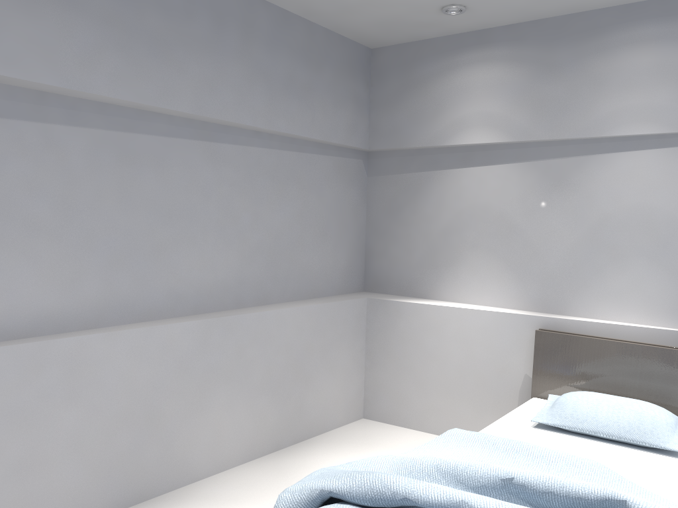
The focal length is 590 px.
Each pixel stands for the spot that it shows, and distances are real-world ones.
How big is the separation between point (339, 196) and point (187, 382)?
1.82 metres

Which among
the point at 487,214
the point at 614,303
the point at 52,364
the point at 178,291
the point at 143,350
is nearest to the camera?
the point at 52,364

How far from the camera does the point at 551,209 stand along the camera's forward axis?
12.2ft

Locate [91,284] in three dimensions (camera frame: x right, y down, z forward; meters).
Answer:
(-1.20, 0.15, 2.84)

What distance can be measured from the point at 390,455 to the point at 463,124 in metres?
2.39

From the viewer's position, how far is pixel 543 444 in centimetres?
280

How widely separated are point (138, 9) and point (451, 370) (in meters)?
2.85

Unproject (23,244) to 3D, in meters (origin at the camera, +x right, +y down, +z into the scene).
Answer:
(-1.39, -0.04, 2.58)

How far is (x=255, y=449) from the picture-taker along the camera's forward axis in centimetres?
355

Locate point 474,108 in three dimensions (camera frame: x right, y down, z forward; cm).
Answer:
(91, -98, 394)

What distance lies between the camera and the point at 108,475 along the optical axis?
2841 millimetres

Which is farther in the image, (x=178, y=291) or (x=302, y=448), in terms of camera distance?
(x=302, y=448)

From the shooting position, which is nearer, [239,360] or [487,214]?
[239,360]

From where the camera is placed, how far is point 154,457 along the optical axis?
303cm

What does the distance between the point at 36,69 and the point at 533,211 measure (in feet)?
9.53

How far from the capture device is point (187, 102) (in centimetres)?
306

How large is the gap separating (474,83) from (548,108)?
54 cm

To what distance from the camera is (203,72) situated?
3132 millimetres

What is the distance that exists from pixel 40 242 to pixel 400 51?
280 cm

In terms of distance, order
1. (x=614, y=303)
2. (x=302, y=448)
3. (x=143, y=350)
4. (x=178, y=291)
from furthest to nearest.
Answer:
1. (x=302, y=448)
2. (x=614, y=303)
3. (x=178, y=291)
4. (x=143, y=350)

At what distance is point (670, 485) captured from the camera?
2.38 metres

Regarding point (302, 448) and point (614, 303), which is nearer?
point (614, 303)

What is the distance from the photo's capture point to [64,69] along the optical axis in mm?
2523
